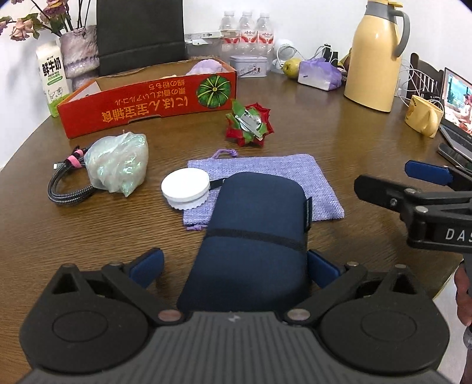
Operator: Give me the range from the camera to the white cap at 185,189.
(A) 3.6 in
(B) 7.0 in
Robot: (B)
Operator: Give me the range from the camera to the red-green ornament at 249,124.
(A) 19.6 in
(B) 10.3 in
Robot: (B)
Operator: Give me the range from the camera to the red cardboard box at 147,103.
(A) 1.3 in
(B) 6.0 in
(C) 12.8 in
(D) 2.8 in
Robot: (C)
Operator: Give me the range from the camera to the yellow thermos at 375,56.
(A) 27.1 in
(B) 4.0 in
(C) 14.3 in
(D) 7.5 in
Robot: (C)
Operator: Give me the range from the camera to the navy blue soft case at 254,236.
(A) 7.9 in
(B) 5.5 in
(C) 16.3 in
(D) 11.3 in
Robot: (B)
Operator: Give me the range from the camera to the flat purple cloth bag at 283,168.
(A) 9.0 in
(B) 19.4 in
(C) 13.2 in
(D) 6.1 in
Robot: (A)
